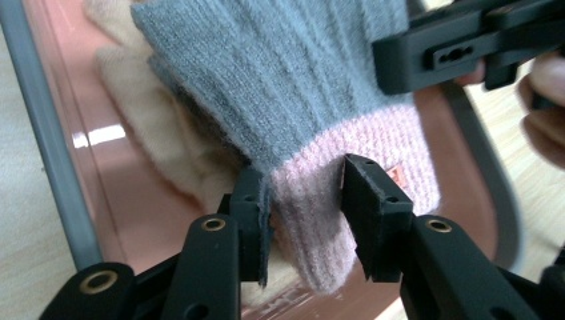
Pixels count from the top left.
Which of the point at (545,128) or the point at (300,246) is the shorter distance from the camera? The point at (300,246)
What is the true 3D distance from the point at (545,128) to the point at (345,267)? 14.6 cm
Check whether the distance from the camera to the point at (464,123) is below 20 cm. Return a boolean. True
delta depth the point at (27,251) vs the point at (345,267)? 2.6 cm
